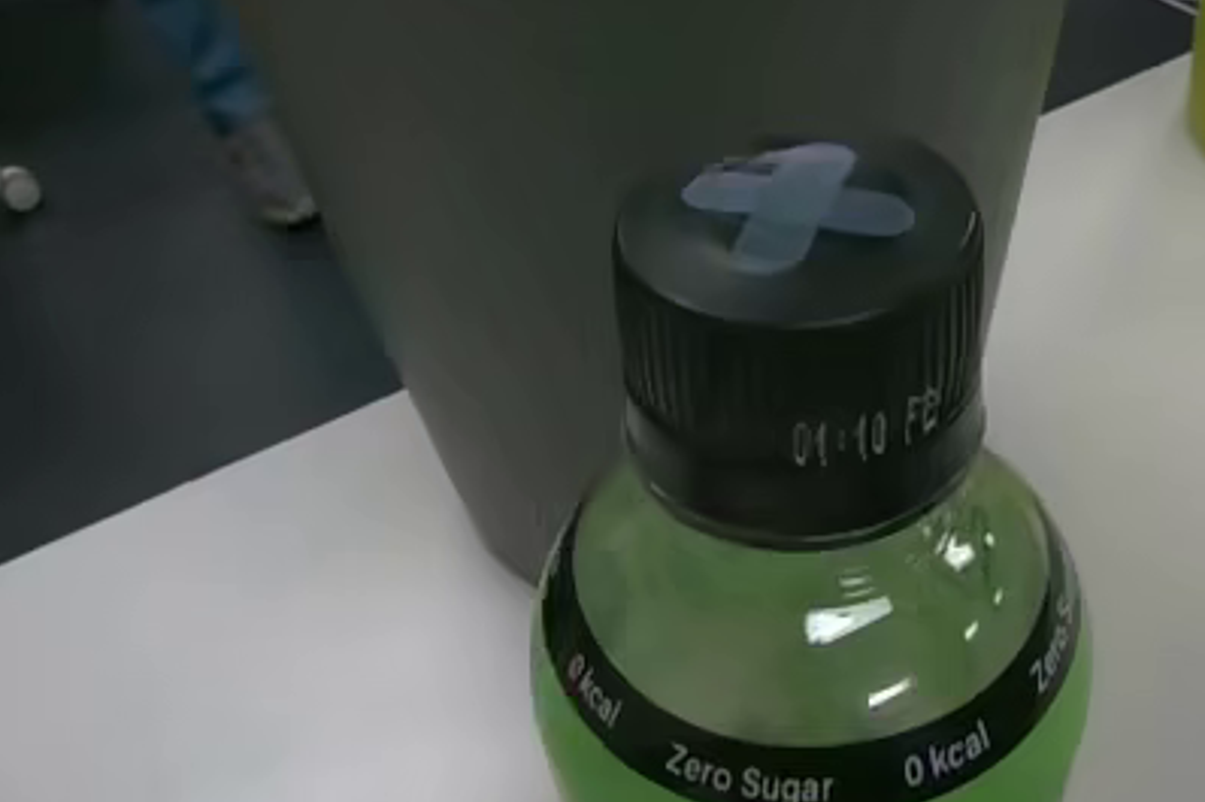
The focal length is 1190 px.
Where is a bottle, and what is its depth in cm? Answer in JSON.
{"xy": [815, 715], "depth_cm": 10.7}
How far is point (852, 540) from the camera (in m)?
0.099
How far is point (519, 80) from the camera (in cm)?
19.6
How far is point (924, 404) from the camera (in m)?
0.093
